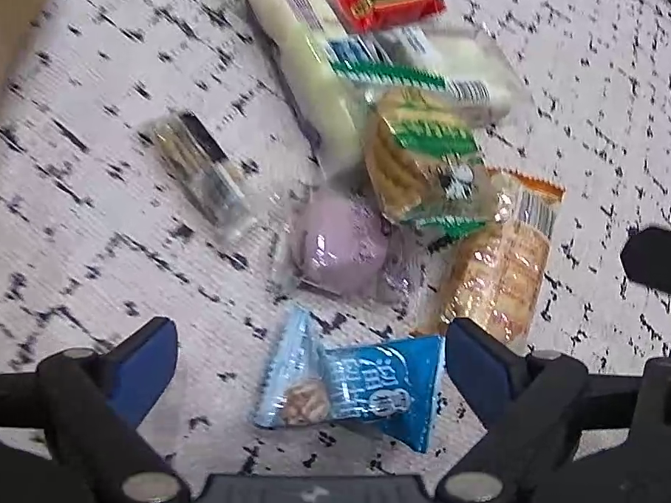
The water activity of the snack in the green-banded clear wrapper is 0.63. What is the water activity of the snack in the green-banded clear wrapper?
The water activity of that snack is 0.63.
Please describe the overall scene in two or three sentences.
Several individually wrapped snacks lie on a white surface with a pattern of dark, broken lines. Their packaging includes blue, green, red, orange and clear wrappers. The dark fingers of a gripper are visible at the lower edge of the view.
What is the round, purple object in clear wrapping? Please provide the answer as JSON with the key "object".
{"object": "individually wrapped round snack"}
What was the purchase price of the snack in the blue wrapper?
The price of the snack in the blue wrapper cannot be determined from the photo.
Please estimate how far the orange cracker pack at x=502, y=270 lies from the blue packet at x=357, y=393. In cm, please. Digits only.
8.3
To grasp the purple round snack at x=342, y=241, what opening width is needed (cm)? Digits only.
3.5
